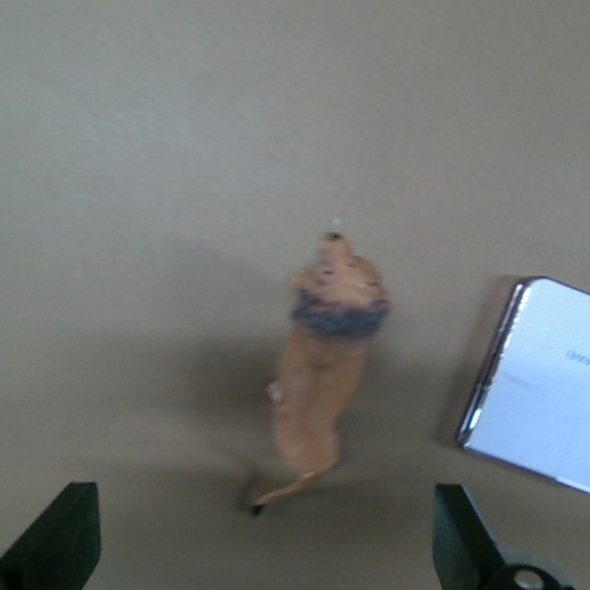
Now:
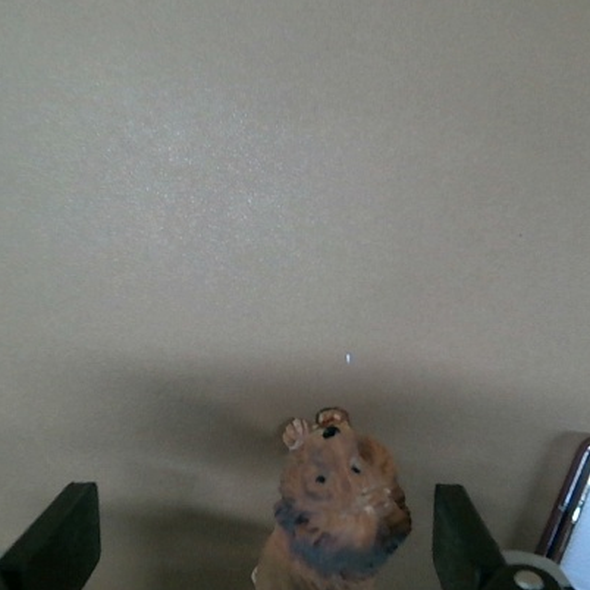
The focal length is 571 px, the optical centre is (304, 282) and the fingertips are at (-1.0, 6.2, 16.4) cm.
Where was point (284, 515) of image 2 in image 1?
[301, 303]
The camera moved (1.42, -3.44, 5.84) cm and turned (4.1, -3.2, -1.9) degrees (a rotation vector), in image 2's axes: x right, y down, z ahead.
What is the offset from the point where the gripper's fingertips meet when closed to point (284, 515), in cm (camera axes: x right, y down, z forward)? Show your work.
Same point in image 1: (301, 303)
Lens distortion: small
Without the rotation = (301, 303) rotated by (-4.1, 3.2, 1.9) degrees = (332, 345)
Disparity in y = 345 - 515 = -170 px
Pixels from centre = 345 - 282 = 63 px
Depth = (focal length * move down - pixels from centre * move ahead) / disparity = (571 * (-3.44) - 63 * 5.84) / (-170) = (-1964.24 - 367.92) / (-170) = -2332.16 / (-170) = 13.7 cm
Right of the camera = (x - centre x) * depth / focal length = (284 - 304) * 13.7 / 571 = -0.5 cm
Down from the camera = (y - centre y) * depth / focal length = (515 - 282) * 13.7 / 571 = 5.6 cm
Offset = (right, down, depth) - fingertips = (-0.5, 5.6, 13.7) - (-1.0, 6.2, 16.4) = (0.5, -0.6, -2.7) cm
Between the fingers? maybe
